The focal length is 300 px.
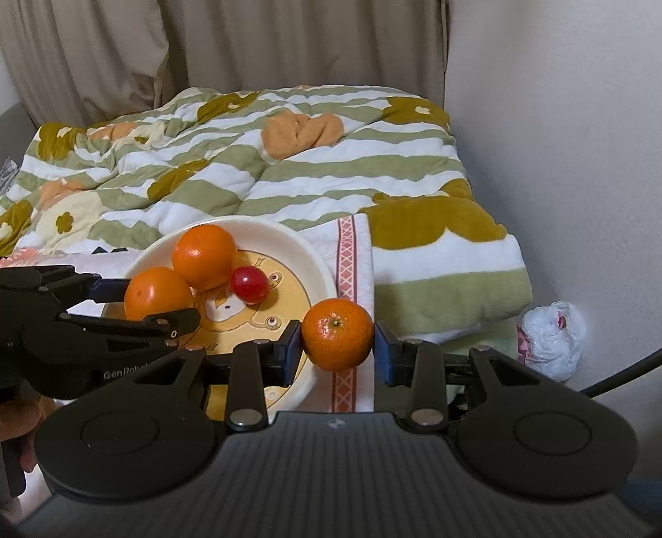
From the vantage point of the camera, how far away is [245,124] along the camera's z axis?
848mm

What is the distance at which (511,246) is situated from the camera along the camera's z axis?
37.8cm

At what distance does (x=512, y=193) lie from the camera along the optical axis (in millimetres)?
694

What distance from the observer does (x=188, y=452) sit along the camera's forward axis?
0.139 ft

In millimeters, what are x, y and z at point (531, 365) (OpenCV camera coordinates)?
(372, 210, 474)

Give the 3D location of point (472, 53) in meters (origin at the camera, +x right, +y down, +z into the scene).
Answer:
(0.429, -0.628, 0.742)

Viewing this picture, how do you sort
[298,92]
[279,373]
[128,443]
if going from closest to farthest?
1. [128,443]
2. [279,373]
3. [298,92]

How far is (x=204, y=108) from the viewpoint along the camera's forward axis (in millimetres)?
953

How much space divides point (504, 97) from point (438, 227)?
0.531 m

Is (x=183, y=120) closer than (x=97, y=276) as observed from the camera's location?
No

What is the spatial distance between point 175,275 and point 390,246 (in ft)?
0.938

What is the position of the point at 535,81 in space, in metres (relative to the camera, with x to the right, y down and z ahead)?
(0.442, -0.383, 0.495)

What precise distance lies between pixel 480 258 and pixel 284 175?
1.583ft

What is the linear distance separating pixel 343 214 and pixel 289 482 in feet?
1.525

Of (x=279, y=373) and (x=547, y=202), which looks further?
(x=547, y=202)

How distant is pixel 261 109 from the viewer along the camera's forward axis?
2.984 ft

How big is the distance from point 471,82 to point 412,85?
1.375 ft

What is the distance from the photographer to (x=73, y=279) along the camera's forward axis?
0.524 ft

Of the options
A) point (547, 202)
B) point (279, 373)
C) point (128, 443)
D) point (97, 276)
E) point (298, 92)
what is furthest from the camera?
point (298, 92)

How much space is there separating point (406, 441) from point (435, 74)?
127.5 cm

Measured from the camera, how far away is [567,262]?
0.494m

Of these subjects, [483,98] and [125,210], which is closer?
[125,210]

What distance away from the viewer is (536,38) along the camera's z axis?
17.03 inches
